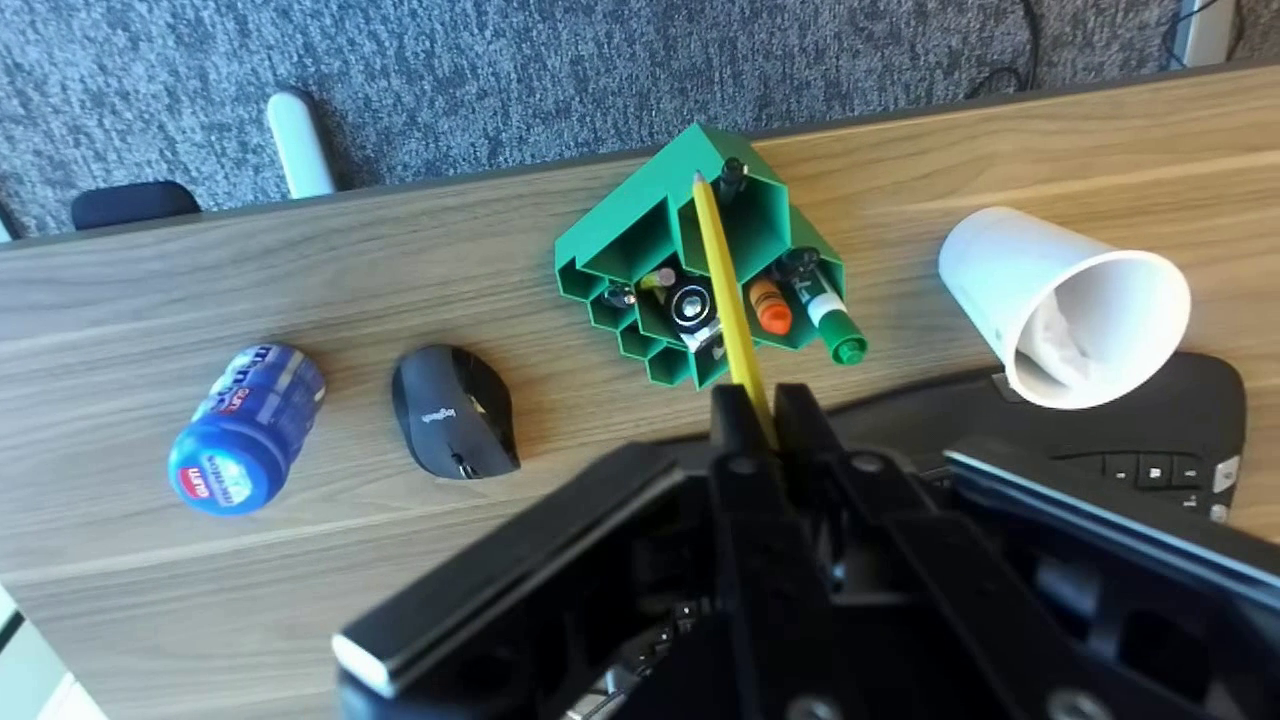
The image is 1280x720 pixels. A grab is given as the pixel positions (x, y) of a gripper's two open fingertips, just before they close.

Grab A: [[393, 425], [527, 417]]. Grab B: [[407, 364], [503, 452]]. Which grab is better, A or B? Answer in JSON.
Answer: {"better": "A", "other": "too_narrow"}

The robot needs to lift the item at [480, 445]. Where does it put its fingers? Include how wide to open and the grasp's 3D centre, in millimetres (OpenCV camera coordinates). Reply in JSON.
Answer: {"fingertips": [[387, 417], [523, 402]], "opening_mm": 87, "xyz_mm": [-117, 32, 470]}

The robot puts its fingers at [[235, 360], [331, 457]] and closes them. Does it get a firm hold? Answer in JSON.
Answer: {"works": false, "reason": "slips"}

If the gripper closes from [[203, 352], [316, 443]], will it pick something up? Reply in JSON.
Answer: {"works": false, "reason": "slips"}

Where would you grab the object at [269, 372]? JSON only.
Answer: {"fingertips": [[171, 410], [311, 473]]}

